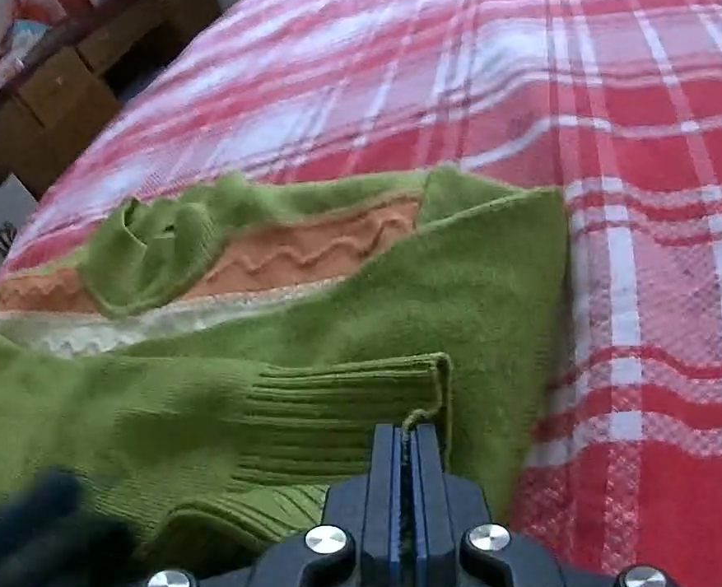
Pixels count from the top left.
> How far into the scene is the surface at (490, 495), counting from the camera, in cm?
10.7 centimeters
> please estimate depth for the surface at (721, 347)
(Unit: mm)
107 millimeters
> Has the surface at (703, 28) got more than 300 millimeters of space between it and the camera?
no
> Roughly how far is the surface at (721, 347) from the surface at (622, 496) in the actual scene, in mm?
53 millimeters
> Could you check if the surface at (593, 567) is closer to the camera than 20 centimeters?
yes
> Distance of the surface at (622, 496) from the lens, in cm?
8.8 centimeters
